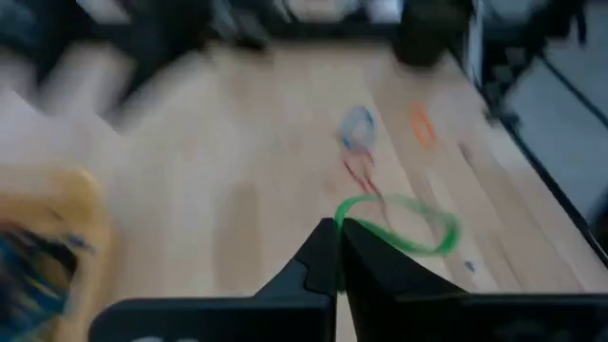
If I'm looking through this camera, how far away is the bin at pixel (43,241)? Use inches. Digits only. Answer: 10
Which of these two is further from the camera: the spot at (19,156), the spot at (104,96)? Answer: spot at (104,96)
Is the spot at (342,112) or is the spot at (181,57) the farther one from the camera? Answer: spot at (342,112)
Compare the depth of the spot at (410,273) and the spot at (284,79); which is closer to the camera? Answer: spot at (410,273)
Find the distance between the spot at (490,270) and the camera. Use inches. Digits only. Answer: 13
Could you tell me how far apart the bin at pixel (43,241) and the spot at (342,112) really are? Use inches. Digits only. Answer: 14
